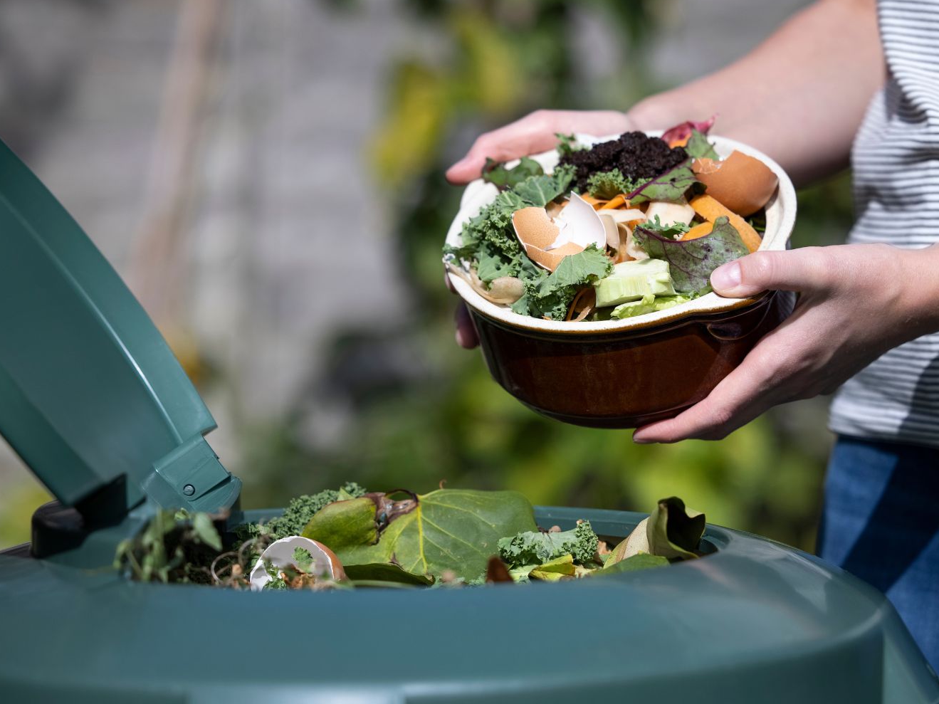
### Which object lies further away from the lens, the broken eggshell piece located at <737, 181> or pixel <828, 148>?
pixel <828, 148>

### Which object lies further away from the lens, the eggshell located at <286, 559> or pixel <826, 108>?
pixel <826, 108>

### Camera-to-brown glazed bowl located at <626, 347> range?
94.5 centimetres

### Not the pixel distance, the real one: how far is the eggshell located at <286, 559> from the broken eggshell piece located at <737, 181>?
35.7 centimetres

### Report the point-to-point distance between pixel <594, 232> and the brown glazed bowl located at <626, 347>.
8.0 centimetres

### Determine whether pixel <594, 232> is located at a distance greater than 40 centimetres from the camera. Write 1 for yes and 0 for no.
1

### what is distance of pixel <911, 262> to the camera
94.3 centimetres

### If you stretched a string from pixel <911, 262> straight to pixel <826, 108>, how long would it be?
26.5 centimetres

